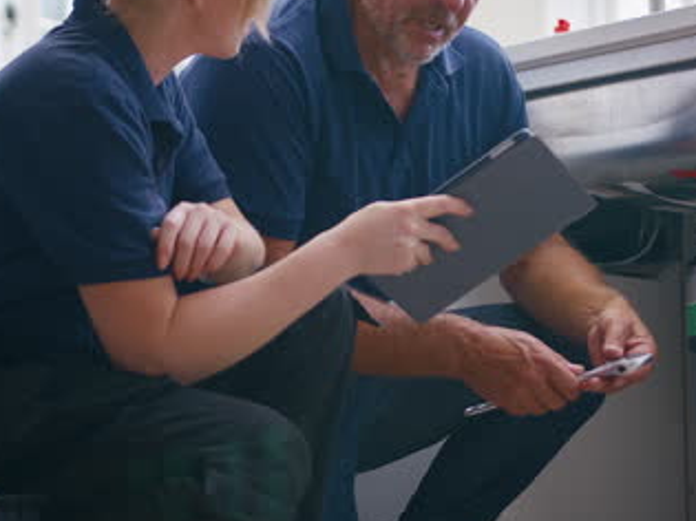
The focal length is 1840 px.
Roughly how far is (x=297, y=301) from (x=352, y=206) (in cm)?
55

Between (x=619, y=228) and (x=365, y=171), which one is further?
(x=619, y=228)

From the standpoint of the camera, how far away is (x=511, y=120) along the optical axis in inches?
92.4

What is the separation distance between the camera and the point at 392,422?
2.32 meters

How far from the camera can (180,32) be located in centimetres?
170

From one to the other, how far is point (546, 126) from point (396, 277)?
29.9 inches

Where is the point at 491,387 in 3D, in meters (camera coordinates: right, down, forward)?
(0.17, 0.15, 2.17)

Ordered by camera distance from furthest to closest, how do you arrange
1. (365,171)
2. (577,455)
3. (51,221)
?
(577,455)
(365,171)
(51,221)

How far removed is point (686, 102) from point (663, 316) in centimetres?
50

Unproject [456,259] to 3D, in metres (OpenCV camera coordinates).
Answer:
(0.11, 0.00, 1.79)

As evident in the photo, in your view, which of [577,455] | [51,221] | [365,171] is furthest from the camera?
[577,455]

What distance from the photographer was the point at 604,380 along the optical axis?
6.84ft

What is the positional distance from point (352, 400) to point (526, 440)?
0.23 metres

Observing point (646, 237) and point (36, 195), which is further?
point (646, 237)

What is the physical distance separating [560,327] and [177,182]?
2.18ft

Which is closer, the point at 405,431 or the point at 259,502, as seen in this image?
the point at 259,502

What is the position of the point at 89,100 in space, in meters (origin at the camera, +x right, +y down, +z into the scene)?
(-0.22, -0.13, 1.55)

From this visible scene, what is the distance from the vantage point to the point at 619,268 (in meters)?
2.66

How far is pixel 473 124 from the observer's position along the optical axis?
228 cm

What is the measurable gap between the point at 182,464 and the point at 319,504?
7.3 inches

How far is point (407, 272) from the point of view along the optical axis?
5.83ft

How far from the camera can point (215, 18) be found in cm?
169

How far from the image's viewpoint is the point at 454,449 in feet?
7.61
